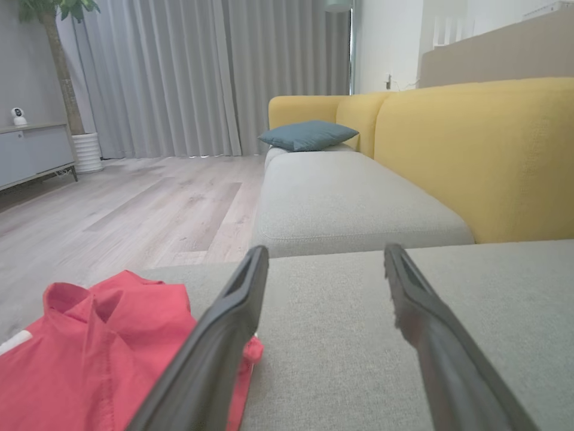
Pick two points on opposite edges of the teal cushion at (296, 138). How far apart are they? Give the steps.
True span: about 54.7 cm
Endpoints: (266, 143), (352, 129)
Apparent span = sqrt((352 - 266)^2 + (143 - 129)^2) = 87 px
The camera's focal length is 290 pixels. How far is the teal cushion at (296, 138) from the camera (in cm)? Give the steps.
Distance = focal length * true span / apparent span = 290 * 54.7 / 87 = 182.3 cm
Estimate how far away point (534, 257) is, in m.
0.48
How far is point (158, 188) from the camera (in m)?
2.25
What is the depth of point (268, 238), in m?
0.68
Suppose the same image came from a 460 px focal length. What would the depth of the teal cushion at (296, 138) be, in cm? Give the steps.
Distance = focal length * true span / apparent span = 460 * 54.7 / 87 = 289.2 cm
